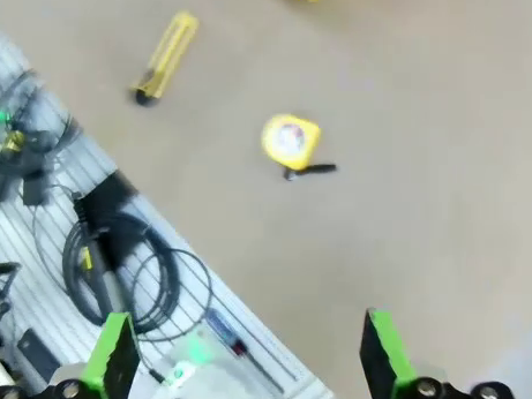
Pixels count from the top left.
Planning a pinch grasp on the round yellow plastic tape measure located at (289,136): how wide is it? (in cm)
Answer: I'd estimate 6.6 centimeters.
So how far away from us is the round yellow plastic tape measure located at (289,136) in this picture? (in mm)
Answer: Its depth is about 496 millimeters.
